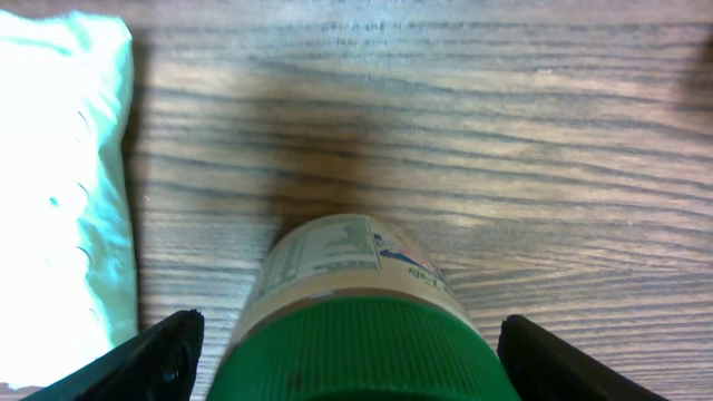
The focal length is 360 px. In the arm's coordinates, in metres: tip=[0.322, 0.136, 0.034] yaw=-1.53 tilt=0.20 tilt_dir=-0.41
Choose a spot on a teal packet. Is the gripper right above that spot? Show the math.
Teal packet: at (56, 177)
Going straight down, the gripper lands at: (343, 265)
Gap right in the image: about -0.079 m
Gap up in the image: about 0.038 m
Image right, in the arm's axes = (cos(yaw), sin(yaw)) = (cos(-1.53), sin(-1.53)) = (0.041, -0.999)
Image up, in the arm's axes = (-sin(yaw), cos(yaw)) = (0.999, 0.041)
Move = gap right * image right + gap up * image up = -0.079 * (0.041, -0.999) + 0.038 * (0.999, 0.041) = (0.035, 0.080) m
Goal = tip + move = (0.322, 0.136) + (0.035, 0.080) = (0.357, 0.216) m
Distance to move = sqrt(0.035^2 + 0.080^2) = 0.087 m
Lined up (within 0.02 m)? 0.087 >= 0.02, so no
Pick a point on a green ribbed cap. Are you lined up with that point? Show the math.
Green ribbed cap: at (357, 357)
Going straight down, the gripper lands at: (343, 265)
Gap right in the image: about -0.001 m
Gap up in the image: about 0.017 m, after correcting for the viewing angle (in raw pixels, the point is below the landing spot)
Image right, in the arm's axes = (cos(yaw), sin(yaw)) = (cos(-1.53), sin(-1.53)) = (0.041, -0.999)
Image up, in the arm's axes = (-sin(yaw), cos(yaw)) = (0.999, 0.041)
Move = gap right * image right + gap up * image up = -0.001 * (0.041, -0.999) + 0.017 * (0.999, 0.041) = (0.017, 0.002) m
Goal = tip + move = (0.322, 0.136) + (0.017, 0.002) = (0.339, 0.138) m
Distance to move = sqrt(0.017^2 + 0.002^2) = 0.017 m
Lined up (within 0.02 m)? 0.017 < 0.02, so yes
